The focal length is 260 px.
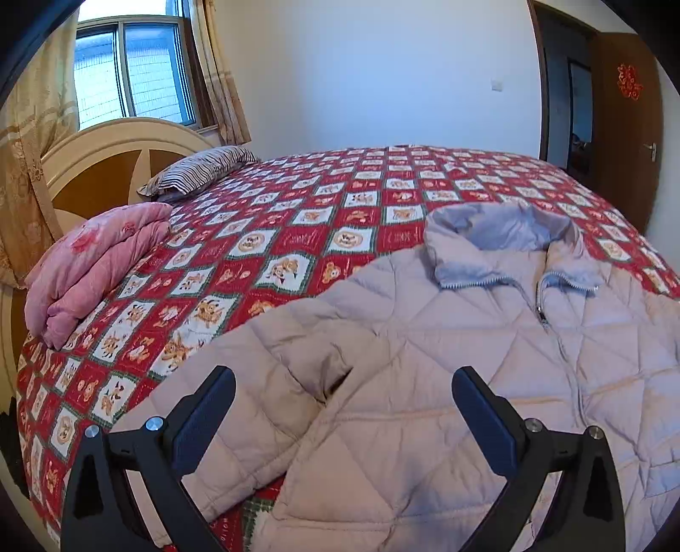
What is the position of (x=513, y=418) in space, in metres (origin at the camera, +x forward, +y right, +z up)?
(0.066, 0.057, -0.042)

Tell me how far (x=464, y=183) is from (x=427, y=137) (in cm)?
146.1

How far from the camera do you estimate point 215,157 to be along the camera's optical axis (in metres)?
1.060

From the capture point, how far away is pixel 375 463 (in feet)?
0.467

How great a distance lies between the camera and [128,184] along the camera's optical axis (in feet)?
2.777

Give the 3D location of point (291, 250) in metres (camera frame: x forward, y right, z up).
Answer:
(0.442, -0.088, 0.071)

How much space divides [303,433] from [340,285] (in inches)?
7.14

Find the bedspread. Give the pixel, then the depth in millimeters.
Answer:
(264, 238), 486 millimeters

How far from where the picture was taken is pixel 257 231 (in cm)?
50.8

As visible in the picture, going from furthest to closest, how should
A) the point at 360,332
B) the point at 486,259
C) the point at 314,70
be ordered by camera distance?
the point at 314,70, the point at 486,259, the point at 360,332

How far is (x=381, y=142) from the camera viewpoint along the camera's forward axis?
71.08 inches

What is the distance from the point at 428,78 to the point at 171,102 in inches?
72.48

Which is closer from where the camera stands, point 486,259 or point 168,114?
point 486,259

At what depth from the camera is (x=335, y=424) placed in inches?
6.85

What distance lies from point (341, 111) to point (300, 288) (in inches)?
74.96

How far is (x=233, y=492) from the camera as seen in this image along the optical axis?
0.146 m

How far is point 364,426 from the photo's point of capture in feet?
0.548

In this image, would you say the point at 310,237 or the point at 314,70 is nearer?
the point at 310,237
